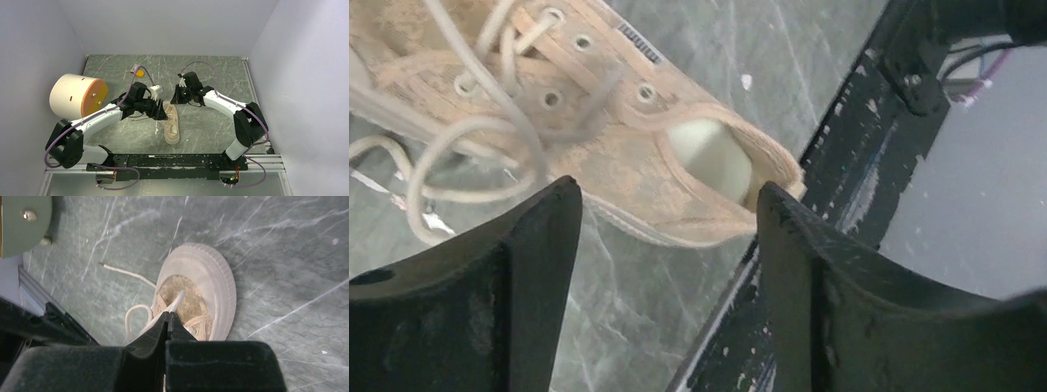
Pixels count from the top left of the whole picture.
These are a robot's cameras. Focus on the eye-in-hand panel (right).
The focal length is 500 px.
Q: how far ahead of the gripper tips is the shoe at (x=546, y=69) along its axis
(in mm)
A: 61
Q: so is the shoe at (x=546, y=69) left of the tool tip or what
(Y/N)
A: Y
